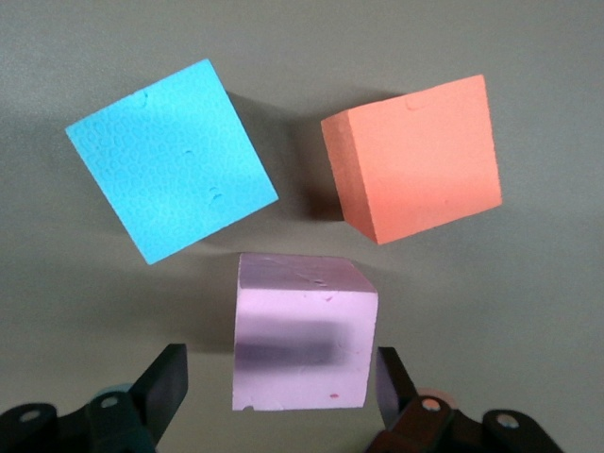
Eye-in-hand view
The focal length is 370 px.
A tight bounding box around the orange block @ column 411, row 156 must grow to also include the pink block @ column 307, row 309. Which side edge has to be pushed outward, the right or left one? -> left
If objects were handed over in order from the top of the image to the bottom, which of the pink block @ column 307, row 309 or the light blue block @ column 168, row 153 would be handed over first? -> the light blue block
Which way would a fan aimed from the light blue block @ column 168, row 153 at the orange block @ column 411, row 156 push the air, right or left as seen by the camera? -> right
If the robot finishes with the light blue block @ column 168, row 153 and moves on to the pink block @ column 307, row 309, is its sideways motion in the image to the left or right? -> right
